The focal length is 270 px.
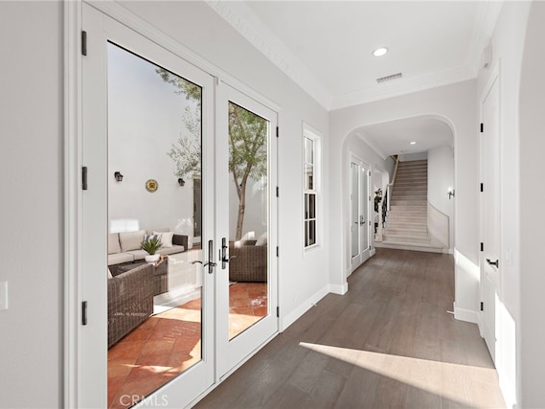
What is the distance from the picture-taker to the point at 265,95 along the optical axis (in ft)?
9.10

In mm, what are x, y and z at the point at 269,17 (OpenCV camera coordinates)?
(-28, -1702, 2480)

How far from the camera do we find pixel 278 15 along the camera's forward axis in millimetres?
2453

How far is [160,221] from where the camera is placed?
1761 mm

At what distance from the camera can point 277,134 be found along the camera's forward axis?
2.93m

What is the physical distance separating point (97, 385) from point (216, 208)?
125 cm

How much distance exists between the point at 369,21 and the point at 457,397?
318 centimetres

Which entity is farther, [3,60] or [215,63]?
[215,63]

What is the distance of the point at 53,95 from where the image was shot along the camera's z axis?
1213 mm

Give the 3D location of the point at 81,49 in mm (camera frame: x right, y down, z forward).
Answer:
(-924, -752, 1306)

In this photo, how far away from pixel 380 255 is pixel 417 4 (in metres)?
6.31

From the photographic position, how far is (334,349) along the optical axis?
2.66 m

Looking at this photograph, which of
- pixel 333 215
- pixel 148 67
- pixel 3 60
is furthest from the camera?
pixel 333 215

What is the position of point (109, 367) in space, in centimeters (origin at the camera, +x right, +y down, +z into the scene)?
(-90, 90, 149)

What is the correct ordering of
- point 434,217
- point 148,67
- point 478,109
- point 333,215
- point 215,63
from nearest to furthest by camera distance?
1. point 148,67
2. point 215,63
3. point 478,109
4. point 333,215
5. point 434,217

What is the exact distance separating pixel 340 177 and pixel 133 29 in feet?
10.9

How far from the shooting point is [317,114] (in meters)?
3.95

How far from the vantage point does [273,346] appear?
8.91 ft

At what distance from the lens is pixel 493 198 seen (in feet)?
8.25

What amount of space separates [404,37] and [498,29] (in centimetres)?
79

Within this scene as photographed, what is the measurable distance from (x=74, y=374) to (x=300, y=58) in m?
3.40

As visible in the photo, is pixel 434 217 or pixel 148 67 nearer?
pixel 148 67

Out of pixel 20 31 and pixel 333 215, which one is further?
pixel 333 215
